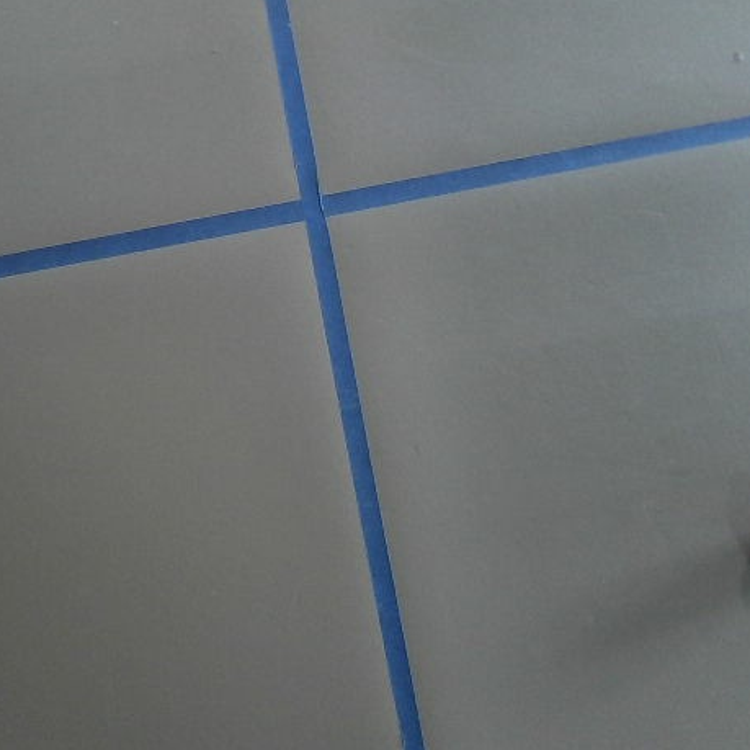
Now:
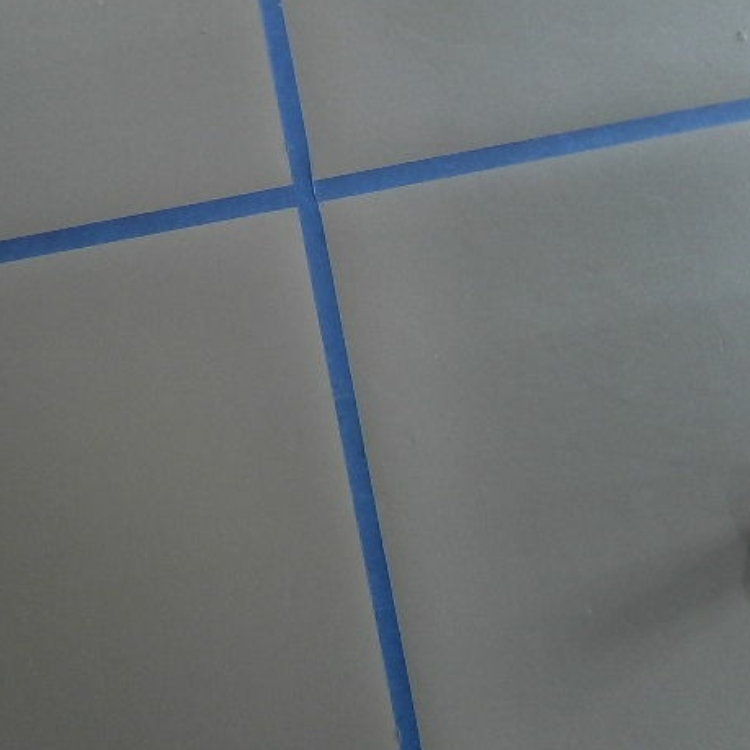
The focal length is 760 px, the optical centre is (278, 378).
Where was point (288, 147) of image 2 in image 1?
[296, 163]
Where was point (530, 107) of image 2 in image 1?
[532, 125]
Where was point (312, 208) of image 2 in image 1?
[320, 222]
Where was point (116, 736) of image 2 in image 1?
[125, 740]
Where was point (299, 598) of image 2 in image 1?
[305, 605]
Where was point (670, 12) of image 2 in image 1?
[669, 33]
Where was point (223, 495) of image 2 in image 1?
[231, 503]
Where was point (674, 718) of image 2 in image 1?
[674, 725]
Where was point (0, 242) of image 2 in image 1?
[15, 254]
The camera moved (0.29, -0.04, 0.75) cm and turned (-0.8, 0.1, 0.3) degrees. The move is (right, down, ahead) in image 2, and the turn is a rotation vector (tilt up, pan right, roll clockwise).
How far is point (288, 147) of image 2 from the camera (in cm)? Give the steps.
In image 1: (296, 163)
Lens distortion: small
With the camera's turn undone = (296, 163) rotated by (0.8, -0.1, -0.3) degrees = (294, 151)
Disparity in x = 294 - 288 = 6 px, too small to triangulate
Depth by eye ≈ 34.1 cm
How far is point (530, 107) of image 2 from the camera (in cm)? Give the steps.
In image 1: (532, 125)
Lens distortion: small
With the camera's turn undone = (532, 125) rotated by (0.8, -0.1, -0.3) degrees = (530, 112)
Disparity in y = 112 - 107 = 5 px, too small to triangulate
Depth by eye ≈ 34.1 cm
